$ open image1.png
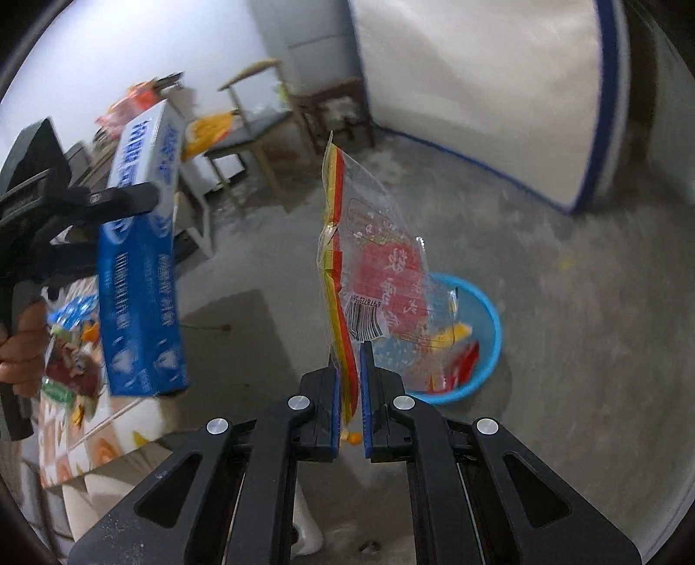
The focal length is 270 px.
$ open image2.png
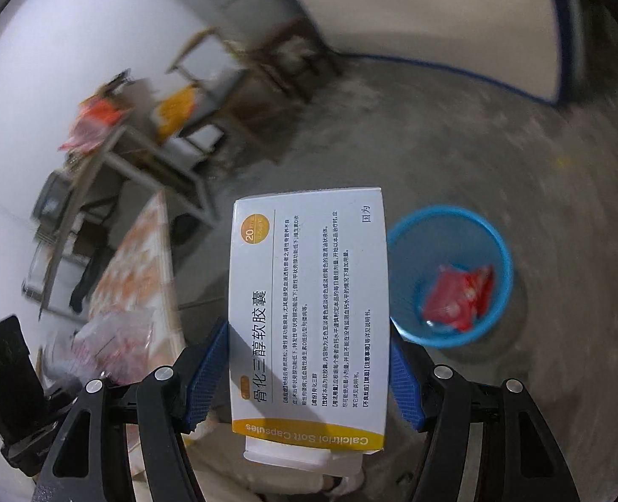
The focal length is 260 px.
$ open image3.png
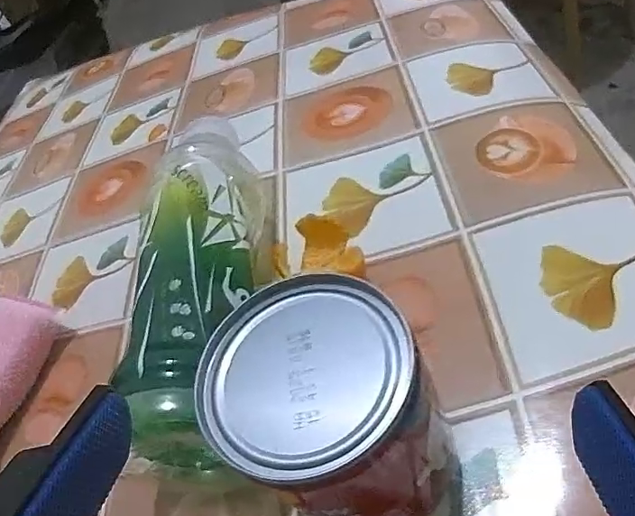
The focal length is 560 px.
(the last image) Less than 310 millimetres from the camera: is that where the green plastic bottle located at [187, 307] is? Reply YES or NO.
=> YES
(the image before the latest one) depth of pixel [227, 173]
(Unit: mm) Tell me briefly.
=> Pixel [227, 173] appears at a camera distance of 1389 millimetres.
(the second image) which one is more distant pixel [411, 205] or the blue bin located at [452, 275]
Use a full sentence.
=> Between pixel [411, 205] and the blue bin located at [452, 275], the greater distance from the camera belongs to pixel [411, 205].
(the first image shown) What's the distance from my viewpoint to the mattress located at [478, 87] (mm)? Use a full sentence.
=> Measured from the camera, the mattress located at [478, 87] is 767 millimetres away.
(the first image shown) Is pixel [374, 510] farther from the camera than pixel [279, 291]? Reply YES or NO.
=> NO
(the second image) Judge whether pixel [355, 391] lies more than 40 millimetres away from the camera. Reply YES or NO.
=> YES
